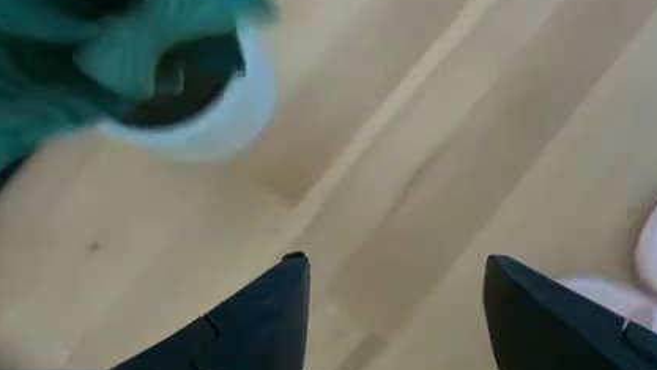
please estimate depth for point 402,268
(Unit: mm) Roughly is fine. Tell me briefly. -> The range from the camera to point 402,268 is 302 millimetres.
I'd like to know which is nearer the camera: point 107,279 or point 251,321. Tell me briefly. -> In the comparison between point 107,279 and point 251,321, the closer to the camera is point 251,321.
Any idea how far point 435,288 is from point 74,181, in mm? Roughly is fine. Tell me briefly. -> distance from point 435,288 to point 74,181 is roughly 227 millimetres
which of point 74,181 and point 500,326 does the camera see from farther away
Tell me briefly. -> Checking point 74,181 against point 500,326, the farther from the camera turns out to be point 74,181.
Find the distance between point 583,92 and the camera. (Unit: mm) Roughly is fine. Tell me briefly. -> In camera coordinates, point 583,92 has a depth of 306 millimetres.
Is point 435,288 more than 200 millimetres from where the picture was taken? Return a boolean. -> True
